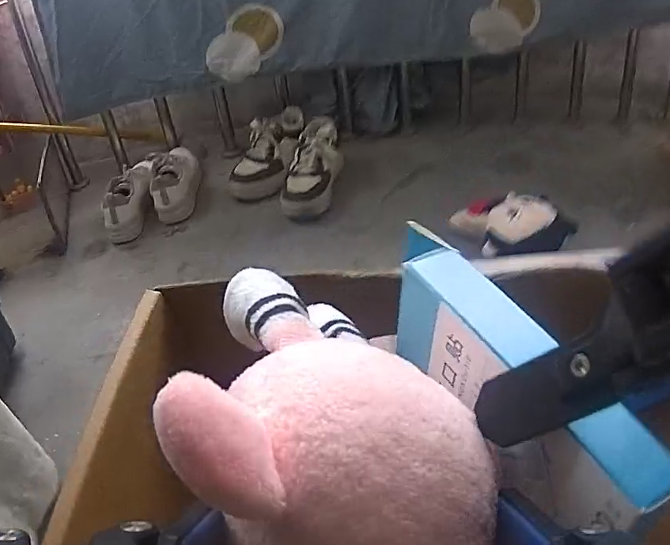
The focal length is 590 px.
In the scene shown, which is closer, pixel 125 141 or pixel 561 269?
pixel 561 269

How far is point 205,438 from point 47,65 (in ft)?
4.92

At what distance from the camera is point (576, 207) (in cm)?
116.1

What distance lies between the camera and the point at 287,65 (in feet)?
4.28

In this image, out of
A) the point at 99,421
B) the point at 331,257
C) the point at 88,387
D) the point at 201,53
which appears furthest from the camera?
the point at 201,53

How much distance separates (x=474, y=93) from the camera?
55.75 inches

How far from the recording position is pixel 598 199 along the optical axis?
1179 millimetres

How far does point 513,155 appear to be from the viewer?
4.382 ft

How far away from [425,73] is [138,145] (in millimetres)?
761

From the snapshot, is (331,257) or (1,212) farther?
(1,212)

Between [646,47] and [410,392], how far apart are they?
1.55 meters

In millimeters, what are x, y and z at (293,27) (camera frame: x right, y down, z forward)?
(-96, -555, 1245)

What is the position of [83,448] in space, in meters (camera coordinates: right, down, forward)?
(-0.111, 0.073, 0.232)

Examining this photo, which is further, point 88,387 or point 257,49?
point 257,49

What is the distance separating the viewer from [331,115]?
1.44 metres

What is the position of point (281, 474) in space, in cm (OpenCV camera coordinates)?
(-1.0, 3.6, 10.1)

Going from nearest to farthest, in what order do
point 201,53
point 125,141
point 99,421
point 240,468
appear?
1. point 240,468
2. point 99,421
3. point 201,53
4. point 125,141

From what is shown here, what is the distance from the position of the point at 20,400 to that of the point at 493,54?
124.6 cm

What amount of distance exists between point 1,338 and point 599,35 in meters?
1.44

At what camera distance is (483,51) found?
4.204ft

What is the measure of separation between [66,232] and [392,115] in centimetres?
84.8

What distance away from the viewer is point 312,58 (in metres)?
1.30

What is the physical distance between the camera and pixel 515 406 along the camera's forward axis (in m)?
0.15
